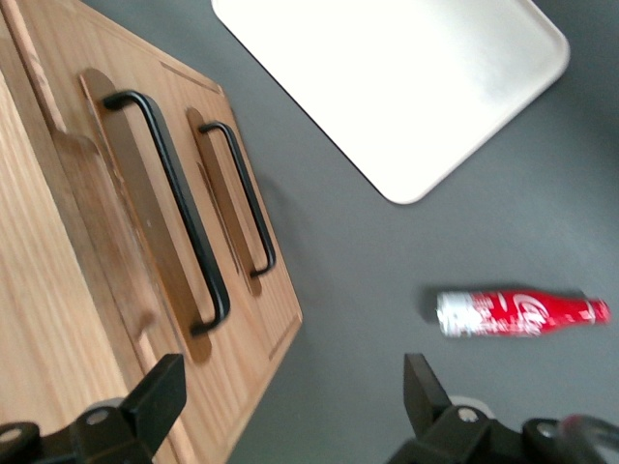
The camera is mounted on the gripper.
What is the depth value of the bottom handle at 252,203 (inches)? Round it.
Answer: Roughly 16 in.
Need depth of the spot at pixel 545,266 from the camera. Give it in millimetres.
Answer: Close to 469 mm.
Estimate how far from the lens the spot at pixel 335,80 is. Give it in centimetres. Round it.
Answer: Maybe 48 cm.
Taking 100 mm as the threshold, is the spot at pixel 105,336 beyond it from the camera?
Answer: Yes
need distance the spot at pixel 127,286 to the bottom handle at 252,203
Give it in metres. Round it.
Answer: Somewhere around 0.20 m.
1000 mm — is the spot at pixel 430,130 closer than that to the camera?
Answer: Yes
